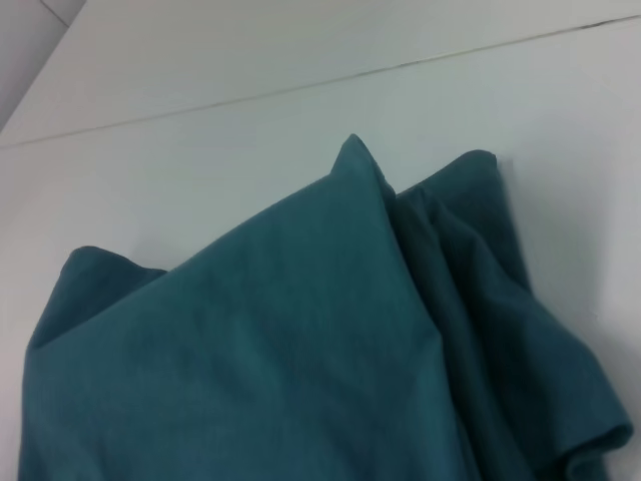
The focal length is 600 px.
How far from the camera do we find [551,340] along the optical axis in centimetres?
23.4

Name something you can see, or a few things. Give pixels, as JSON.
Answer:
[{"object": "shirt", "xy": [260, 352]}]

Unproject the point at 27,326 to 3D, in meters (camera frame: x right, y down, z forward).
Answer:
(-0.231, 0.064, 0.474)

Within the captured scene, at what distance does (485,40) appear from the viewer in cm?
36.0

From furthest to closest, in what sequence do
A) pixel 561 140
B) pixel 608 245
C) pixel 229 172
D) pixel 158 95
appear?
pixel 158 95 > pixel 229 172 > pixel 561 140 > pixel 608 245

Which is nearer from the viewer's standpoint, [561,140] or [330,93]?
[561,140]

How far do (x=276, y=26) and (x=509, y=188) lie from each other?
30.1cm

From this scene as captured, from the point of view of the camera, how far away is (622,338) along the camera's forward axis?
0.23 metres

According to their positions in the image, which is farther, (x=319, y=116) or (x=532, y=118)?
(x=319, y=116)

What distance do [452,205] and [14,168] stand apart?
0.55 m

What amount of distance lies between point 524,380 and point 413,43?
24.6 cm

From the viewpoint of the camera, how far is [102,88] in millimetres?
656

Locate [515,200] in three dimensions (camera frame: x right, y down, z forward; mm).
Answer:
(88, -20, 285)

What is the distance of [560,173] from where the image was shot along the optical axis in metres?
0.28

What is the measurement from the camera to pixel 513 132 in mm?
310

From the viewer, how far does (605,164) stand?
0.889ft

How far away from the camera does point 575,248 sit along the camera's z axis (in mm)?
257
